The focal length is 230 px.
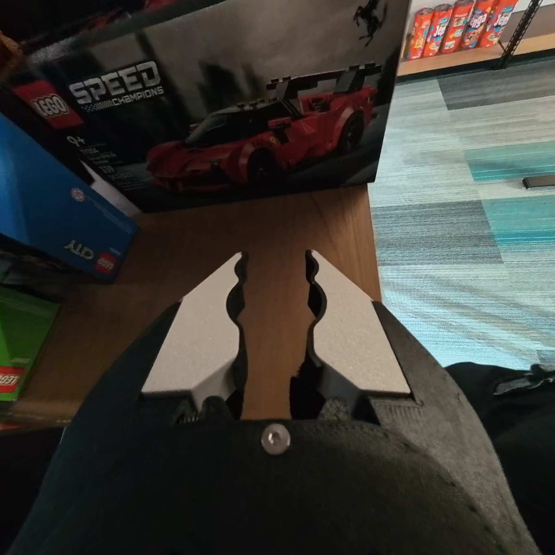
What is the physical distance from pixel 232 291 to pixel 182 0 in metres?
0.16

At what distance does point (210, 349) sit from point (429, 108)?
8.631 feet

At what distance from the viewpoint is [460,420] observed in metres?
0.06

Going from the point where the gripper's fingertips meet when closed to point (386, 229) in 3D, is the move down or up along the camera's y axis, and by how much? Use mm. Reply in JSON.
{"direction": "up", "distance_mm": 299}

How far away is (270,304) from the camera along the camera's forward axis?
0.20 m

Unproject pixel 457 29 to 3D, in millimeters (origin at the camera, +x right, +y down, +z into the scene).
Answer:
(1450, -2004, 1880)

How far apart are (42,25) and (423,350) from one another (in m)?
0.32

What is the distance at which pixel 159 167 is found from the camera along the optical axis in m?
0.21

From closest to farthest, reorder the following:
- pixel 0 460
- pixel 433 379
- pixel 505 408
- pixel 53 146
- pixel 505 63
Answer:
pixel 433 379 < pixel 0 460 < pixel 53 146 < pixel 505 408 < pixel 505 63

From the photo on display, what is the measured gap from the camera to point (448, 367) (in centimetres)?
36.9

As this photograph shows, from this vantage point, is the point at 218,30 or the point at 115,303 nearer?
the point at 218,30

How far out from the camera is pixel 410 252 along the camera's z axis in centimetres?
142.4

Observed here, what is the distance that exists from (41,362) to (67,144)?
0.651 ft

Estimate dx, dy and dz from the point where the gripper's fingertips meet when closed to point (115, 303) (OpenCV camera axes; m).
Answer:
(-0.161, 0.041, 0.079)

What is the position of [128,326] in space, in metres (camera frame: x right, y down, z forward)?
(-0.139, 0.045, 0.217)

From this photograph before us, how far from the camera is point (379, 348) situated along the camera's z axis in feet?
0.24

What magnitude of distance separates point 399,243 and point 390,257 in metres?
0.11

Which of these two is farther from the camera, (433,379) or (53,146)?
(53,146)

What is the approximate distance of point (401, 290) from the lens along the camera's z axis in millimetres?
1340

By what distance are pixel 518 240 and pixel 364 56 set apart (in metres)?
1.78

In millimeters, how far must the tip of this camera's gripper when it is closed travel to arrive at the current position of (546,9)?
3702

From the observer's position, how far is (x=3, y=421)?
0.648 ft

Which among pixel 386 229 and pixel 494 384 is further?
pixel 386 229

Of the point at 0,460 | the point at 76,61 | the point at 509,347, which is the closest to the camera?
the point at 0,460

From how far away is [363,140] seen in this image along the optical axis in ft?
0.61

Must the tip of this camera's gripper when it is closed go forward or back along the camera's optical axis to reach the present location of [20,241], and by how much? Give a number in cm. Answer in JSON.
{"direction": "forward", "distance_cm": 2.0}

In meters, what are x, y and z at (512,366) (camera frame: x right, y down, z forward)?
(1.105, 0.419, 1.095)
